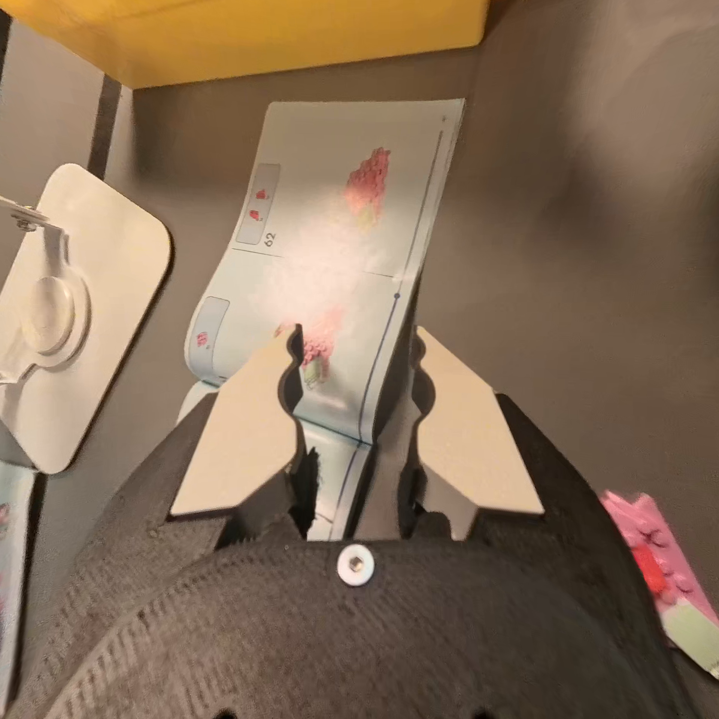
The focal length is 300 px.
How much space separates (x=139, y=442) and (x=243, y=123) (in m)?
0.236

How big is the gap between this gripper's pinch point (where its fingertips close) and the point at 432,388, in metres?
0.065

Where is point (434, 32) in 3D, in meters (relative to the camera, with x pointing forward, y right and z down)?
(0.152, 0.038, -0.165)

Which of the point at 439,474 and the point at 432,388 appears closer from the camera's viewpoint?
the point at 439,474

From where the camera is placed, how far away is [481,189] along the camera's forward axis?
0.155 meters

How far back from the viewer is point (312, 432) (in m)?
0.172

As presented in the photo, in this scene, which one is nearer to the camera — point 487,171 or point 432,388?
point 432,388

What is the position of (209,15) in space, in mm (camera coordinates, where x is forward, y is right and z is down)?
(160, -80, -183)

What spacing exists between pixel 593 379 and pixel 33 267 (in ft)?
1.363

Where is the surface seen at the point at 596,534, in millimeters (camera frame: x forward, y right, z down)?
(58, 46, 34)

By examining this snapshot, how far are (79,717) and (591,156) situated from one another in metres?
0.224

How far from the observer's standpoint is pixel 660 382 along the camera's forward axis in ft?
0.426

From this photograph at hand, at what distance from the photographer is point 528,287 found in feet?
0.483

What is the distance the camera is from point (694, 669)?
0.403 ft

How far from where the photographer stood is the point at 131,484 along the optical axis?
0.067 metres

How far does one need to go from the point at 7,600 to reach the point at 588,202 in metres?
0.501

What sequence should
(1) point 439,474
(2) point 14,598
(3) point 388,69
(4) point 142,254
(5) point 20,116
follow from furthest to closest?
(5) point 20,116
(2) point 14,598
(4) point 142,254
(3) point 388,69
(1) point 439,474

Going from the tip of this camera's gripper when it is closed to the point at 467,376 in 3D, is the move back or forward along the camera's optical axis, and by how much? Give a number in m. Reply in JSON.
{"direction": "back", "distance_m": 0.052}

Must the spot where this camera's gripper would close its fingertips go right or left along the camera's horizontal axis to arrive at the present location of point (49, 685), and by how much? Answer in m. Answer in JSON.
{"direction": "left", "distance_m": 0.042}

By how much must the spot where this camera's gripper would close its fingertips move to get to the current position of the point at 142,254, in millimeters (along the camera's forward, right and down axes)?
(72, -161, -63)

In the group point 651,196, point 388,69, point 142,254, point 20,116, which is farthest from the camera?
point 20,116

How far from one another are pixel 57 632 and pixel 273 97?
261mm

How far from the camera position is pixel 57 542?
0.244 m

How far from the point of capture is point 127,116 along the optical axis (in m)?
0.240

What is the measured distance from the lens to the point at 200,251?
21.2cm

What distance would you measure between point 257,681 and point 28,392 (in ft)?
1.144
